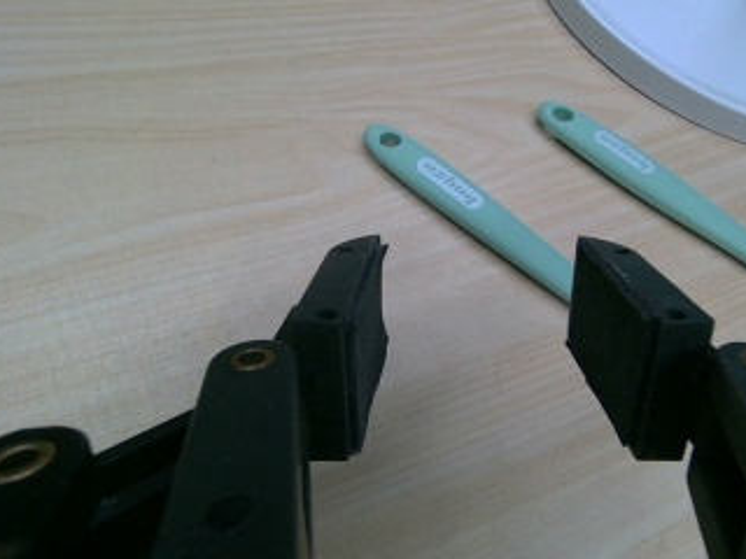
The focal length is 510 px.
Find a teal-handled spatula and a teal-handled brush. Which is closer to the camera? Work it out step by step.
Teal-handled spatula: at (674, 199), depth ≈ 17.7 cm
Teal-handled brush: at (476, 210), depth ≈ 15.6 cm
Comparison: 15.6 < 17.7
Answer: teal-handled brush
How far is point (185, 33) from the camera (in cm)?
17.6
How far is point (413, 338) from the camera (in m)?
0.139
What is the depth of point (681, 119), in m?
0.210
